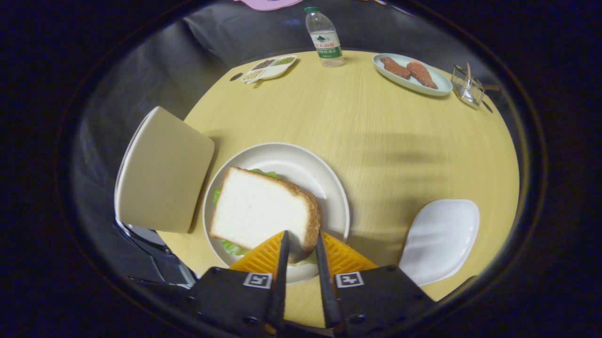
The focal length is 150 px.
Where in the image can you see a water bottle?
[324,37]

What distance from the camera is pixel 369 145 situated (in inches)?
7.97

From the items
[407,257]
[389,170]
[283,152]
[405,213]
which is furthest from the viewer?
[283,152]

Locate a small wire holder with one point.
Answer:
(468, 87)

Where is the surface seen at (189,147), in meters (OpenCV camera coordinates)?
(-0.207, -0.058, 0.215)

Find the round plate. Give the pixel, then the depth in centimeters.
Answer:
[301, 162], 20.3 centimeters

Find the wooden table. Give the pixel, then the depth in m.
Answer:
(367, 131), 0.211 m

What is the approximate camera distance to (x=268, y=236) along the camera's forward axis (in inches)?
5.55

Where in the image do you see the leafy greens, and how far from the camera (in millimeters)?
(231, 246), 168 millimeters

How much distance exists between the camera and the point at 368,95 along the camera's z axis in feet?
0.78

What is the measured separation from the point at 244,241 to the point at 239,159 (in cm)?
13.9

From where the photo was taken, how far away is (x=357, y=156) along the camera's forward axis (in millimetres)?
202

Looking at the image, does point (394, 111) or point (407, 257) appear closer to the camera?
point (407, 257)

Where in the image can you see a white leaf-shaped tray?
[439,239]

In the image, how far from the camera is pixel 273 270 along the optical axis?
0.257 ft

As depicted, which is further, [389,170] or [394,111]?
[394,111]

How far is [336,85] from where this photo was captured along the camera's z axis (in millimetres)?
266

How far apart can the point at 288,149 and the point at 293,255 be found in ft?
0.49

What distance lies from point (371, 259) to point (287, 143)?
204 mm

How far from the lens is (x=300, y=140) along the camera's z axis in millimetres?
235

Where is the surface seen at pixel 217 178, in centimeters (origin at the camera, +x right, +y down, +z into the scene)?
(-13.9, 0.6, 21.9)

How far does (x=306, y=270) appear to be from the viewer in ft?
0.49

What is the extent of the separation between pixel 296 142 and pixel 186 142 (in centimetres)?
19.8
